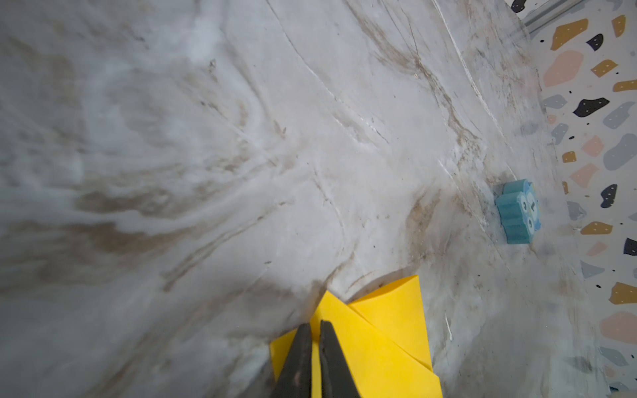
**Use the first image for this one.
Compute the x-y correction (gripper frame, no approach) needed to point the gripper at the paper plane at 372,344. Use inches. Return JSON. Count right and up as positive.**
{"right_in": 1.2, "up_in": -0.8}

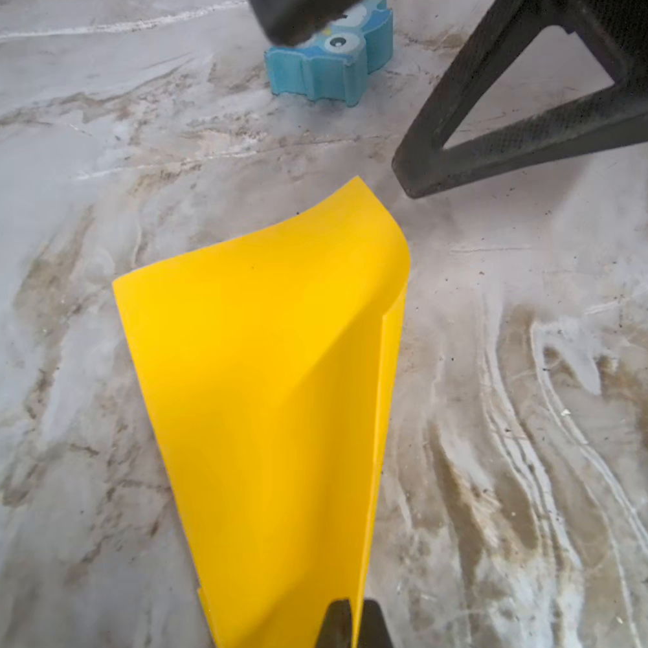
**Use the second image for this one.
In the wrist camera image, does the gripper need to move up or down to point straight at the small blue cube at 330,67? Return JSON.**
{"value": "up"}

